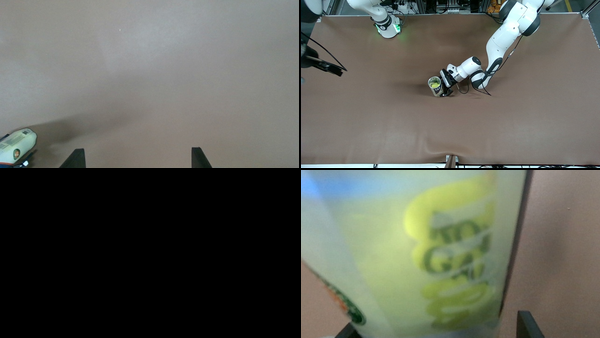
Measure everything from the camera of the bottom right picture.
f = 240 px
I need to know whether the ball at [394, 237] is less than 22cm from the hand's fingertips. yep
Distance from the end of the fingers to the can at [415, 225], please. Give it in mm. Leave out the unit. 113
